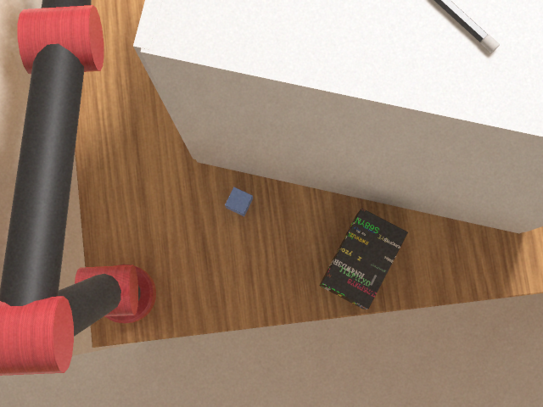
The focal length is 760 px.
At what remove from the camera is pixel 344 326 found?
1.953 metres

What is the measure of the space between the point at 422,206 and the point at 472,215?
6.8 cm

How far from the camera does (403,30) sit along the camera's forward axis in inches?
25.71

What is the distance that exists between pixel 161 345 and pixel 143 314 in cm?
91.4

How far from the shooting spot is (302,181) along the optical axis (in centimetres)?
109.2

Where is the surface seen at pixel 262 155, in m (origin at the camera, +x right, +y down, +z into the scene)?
(-0.012, -0.062, 0.972)

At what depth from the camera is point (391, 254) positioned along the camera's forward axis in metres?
1.040

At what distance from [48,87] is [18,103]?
1.285 feet

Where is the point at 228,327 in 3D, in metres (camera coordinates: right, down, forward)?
(-0.062, 0.180, 1.092)

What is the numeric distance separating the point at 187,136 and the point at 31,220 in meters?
0.347

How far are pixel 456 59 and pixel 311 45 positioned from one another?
0.403ft

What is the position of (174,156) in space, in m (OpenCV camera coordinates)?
(-0.146, -0.071, 1.129)

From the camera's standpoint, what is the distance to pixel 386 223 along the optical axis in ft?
3.433

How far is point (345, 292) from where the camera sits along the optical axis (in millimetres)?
1033

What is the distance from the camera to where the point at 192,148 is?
3.390 ft

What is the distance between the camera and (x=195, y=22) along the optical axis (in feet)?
2.150

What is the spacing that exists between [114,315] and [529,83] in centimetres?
56.9

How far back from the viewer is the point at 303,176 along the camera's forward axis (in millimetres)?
1052
